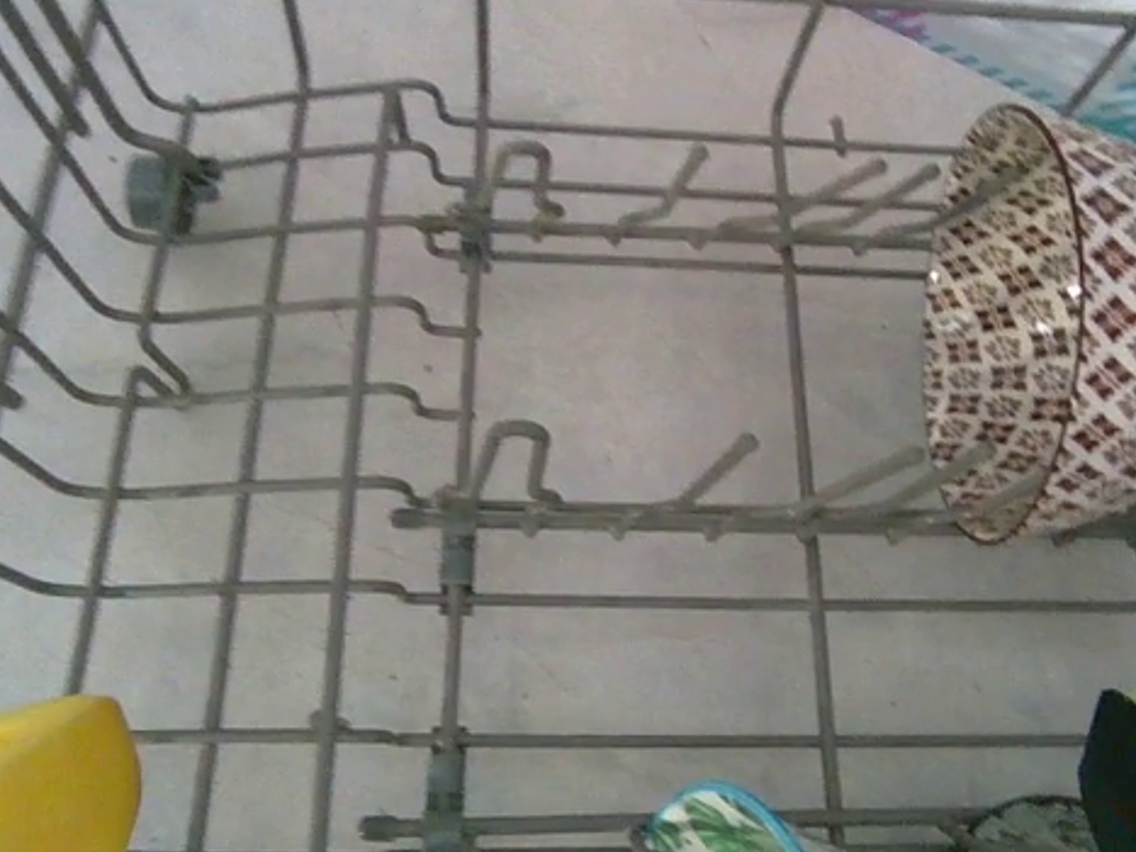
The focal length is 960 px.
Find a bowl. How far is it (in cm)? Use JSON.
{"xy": [1086, 278], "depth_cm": 20.0}
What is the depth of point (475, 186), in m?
0.374
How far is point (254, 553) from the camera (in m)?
0.314
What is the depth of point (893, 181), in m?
0.399
